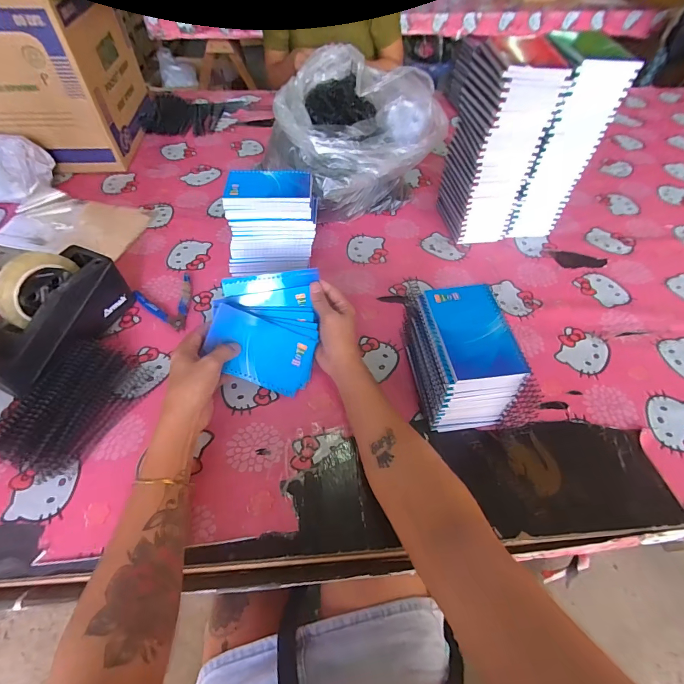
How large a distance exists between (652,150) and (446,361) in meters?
0.995

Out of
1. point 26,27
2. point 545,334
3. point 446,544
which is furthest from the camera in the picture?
point 26,27

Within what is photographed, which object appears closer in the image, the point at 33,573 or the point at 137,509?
the point at 137,509

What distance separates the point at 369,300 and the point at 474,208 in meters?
0.246

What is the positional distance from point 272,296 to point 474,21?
2.160 metres

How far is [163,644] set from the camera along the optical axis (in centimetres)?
30.6

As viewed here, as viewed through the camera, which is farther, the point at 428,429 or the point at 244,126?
the point at 244,126

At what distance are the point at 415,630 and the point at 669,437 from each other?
0.401m

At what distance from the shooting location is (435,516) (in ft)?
1.114

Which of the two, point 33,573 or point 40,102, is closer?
point 33,573

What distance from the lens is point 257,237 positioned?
2.014 feet

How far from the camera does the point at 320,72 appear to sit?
0.701 m

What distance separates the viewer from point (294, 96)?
0.646 meters

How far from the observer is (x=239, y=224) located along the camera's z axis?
0.595 meters

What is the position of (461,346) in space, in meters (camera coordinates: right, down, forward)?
(0.131, 0.005, 0.413)

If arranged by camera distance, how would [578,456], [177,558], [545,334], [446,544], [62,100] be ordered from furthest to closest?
1. [62,100]
2. [545,334]
3. [578,456]
4. [177,558]
5. [446,544]

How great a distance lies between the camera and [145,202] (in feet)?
2.585

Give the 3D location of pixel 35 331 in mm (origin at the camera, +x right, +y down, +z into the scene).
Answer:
(-386, -13, 473)

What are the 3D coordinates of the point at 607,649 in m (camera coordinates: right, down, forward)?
(0.790, 0.914, 1.117)

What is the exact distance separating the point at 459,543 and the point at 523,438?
213 millimetres

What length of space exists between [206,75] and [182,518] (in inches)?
94.22

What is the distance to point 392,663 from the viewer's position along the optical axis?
43.2 centimetres

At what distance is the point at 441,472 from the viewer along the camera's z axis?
370 mm
